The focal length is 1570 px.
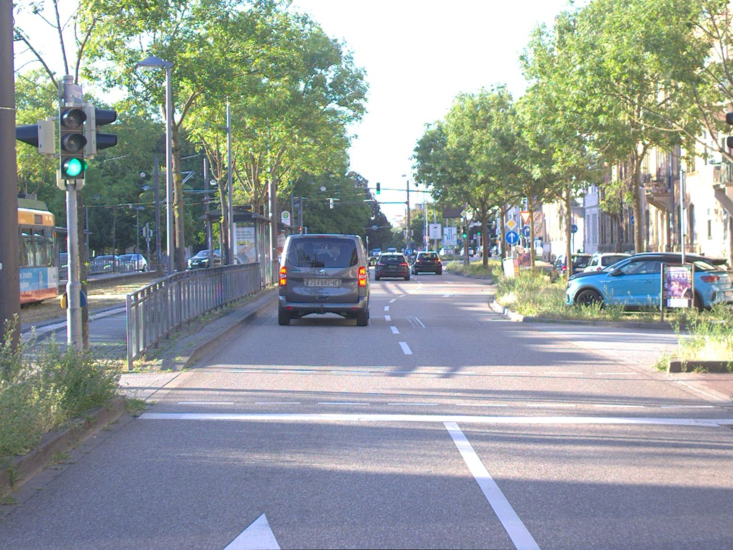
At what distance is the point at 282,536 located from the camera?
8.61 metres

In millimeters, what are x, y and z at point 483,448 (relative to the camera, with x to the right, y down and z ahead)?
(921, 1365, 12402)

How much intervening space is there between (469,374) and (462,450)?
7.54 metres

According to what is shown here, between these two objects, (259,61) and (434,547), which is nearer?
(434,547)

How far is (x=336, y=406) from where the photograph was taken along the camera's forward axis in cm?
1577

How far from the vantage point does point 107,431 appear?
42.5 ft

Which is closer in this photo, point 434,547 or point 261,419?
point 434,547

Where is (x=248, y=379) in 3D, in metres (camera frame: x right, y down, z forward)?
(-1.40, 1.24, 18.77)

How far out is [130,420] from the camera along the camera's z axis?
46.7 feet

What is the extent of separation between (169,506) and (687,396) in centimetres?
895

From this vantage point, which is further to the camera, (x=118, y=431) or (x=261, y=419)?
(x=261, y=419)

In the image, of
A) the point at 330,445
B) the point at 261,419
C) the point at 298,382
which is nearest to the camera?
the point at 330,445

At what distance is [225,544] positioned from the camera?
8284mm

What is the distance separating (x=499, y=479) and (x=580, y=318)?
23.2 m

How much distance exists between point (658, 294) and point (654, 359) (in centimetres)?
1722

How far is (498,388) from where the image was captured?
17.8 m

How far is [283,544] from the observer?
8.31 metres

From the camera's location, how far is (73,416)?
40.4ft

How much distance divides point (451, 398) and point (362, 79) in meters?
43.5

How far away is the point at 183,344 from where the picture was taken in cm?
2353

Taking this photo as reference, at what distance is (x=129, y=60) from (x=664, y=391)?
15.4 meters

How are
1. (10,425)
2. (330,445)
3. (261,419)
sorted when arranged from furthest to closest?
(261,419) > (330,445) > (10,425)

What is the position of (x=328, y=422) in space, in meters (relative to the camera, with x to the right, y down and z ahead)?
(-0.34, 1.33, 14.22)
